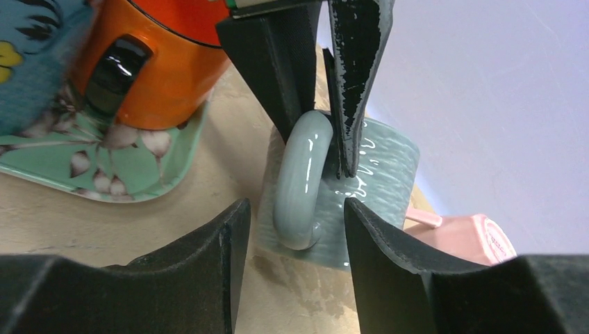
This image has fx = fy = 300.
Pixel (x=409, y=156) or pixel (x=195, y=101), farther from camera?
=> pixel (x=195, y=101)
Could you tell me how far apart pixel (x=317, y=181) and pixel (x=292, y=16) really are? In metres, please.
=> 0.067 m
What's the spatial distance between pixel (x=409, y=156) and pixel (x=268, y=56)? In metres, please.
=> 0.098 m
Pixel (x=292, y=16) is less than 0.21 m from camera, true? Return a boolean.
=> true
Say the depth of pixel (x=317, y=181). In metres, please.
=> 0.126 m
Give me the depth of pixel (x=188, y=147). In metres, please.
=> 0.206 m
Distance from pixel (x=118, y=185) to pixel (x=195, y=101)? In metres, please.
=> 0.070 m
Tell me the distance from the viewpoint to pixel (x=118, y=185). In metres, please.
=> 0.174 m
